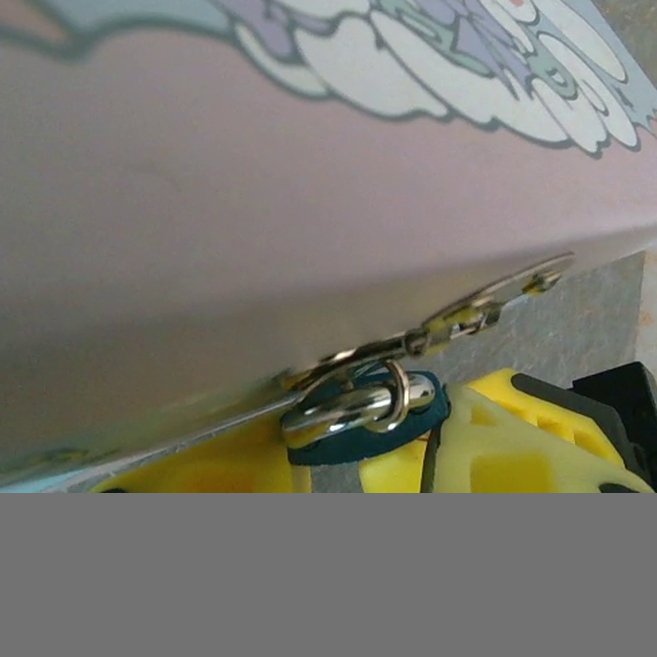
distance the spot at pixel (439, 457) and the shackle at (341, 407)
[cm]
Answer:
1.5 cm
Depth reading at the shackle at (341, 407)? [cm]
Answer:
7.1 cm
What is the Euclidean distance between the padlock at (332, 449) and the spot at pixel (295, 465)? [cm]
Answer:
0.6 cm
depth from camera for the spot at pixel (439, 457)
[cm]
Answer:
7.1 cm
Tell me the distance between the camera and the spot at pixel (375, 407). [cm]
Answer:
7.3 cm
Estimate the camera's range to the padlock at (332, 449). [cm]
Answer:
7.5 cm
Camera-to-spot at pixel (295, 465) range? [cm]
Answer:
7.4 cm
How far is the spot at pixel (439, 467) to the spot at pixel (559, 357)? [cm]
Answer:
36.9 cm
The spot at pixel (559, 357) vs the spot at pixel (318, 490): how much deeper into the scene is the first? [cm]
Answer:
17.0 cm
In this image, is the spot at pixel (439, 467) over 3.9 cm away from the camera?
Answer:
Yes
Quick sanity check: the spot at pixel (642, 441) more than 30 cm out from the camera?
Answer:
No
